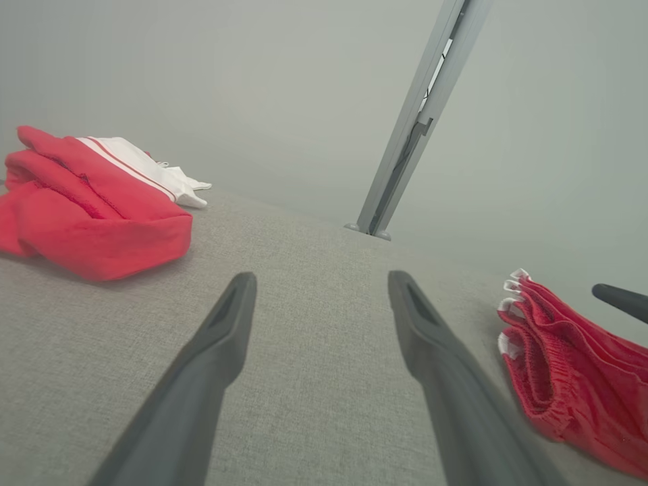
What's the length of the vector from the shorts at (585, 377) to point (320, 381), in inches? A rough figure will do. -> Around 8 inches.
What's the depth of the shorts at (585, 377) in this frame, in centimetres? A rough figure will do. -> Around 24 centimetres.
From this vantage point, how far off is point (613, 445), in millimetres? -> Around 223 millimetres.
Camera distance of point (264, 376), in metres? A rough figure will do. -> Around 0.22 metres.
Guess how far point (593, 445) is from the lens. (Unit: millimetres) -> Around 222 millimetres.
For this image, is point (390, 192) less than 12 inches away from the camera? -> No.
